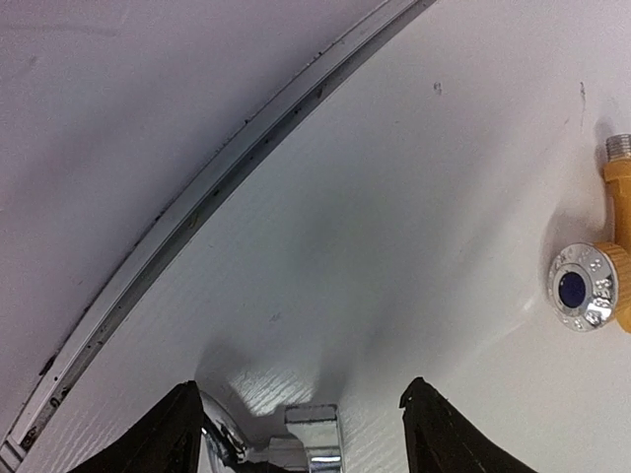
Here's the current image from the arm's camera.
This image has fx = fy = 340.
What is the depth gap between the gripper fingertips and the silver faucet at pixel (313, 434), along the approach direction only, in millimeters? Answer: 14 millimeters
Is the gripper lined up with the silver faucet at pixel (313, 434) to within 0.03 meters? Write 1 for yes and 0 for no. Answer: 0
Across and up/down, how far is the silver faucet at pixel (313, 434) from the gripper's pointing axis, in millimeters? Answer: 2 millimeters to the right; 46 millimeters down
